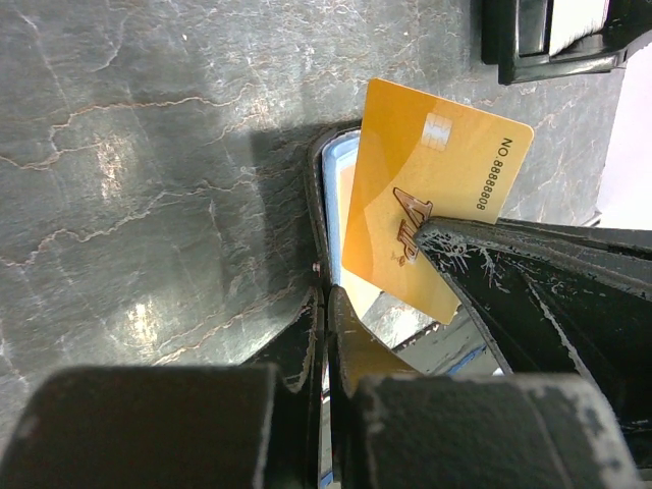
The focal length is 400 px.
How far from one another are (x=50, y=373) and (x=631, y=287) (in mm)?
173

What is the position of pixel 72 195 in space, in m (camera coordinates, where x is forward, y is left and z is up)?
(0.120, 0.079, 0.015)

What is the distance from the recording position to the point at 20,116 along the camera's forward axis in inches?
4.23

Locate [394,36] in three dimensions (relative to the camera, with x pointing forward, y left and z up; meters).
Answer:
(0.207, -0.033, 0.109)

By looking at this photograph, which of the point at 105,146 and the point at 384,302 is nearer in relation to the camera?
the point at 105,146

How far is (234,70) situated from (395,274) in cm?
10.1

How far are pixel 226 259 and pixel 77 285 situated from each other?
0.054 metres

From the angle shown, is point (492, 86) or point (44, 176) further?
point (492, 86)

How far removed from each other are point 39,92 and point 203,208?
6.1 cm

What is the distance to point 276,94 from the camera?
0.538 ft

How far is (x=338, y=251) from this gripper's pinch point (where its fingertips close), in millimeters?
34

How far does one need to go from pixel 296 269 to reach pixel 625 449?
17.0 centimetres

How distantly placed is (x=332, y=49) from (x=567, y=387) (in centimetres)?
17.9

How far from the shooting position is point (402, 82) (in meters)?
0.221

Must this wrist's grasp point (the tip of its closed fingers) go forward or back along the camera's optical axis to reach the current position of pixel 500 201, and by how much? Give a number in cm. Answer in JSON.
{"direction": "back", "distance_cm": 2.4}

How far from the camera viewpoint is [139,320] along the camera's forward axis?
5.67 inches

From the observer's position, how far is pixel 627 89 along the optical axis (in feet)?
2.003

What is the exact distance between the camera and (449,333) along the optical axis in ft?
1.122

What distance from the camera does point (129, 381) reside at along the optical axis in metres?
0.033

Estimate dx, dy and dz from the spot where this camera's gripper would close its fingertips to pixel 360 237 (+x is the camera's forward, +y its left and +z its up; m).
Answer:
(0.016, -0.014, 0.023)

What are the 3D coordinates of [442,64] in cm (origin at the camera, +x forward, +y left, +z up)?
(24.4, -6.8, 11.1)

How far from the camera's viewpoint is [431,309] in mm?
163

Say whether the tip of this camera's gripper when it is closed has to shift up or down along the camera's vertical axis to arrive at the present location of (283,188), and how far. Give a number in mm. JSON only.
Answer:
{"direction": "up", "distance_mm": 45}

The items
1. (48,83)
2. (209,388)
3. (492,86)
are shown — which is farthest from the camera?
(492,86)

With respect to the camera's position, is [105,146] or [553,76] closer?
[105,146]

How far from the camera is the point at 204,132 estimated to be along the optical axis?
146 millimetres

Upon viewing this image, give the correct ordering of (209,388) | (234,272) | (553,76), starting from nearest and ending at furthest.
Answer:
1. (209,388)
2. (234,272)
3. (553,76)
